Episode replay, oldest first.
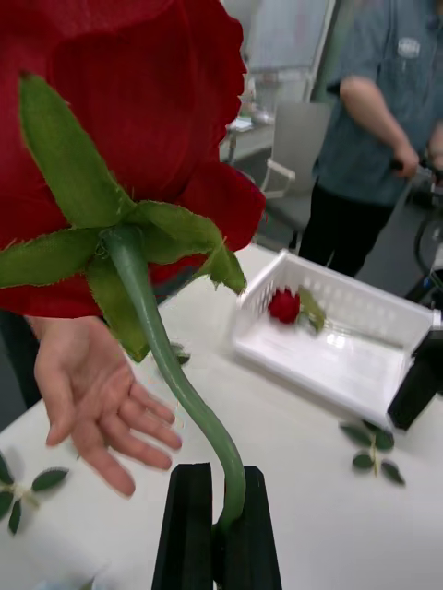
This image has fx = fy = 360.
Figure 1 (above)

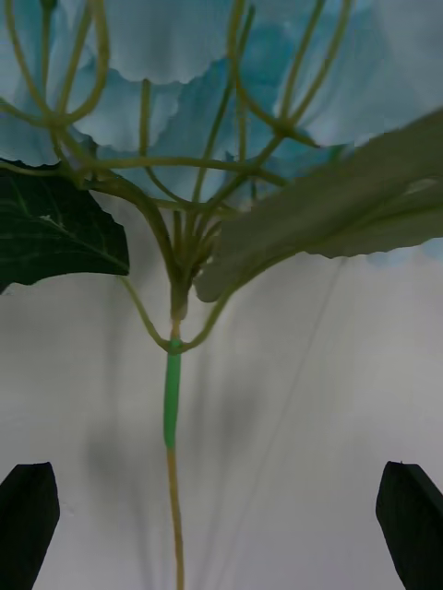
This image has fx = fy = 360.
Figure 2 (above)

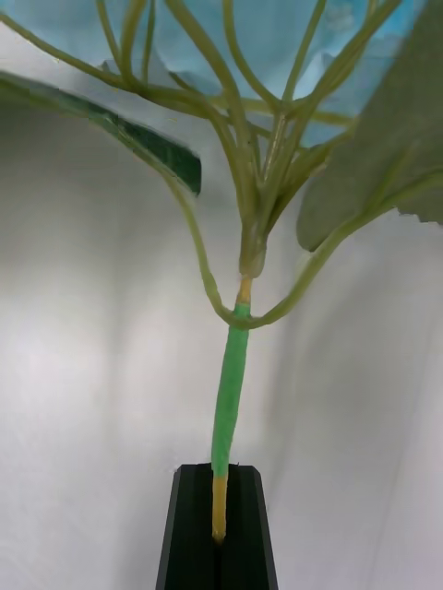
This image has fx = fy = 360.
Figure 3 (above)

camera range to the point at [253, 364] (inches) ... 4.9
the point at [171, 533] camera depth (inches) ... 3.1
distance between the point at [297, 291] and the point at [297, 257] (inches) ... 0.5
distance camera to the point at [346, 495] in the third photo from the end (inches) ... 21.1
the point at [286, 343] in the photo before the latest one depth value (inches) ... 5.6
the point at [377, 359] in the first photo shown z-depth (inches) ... 30.2
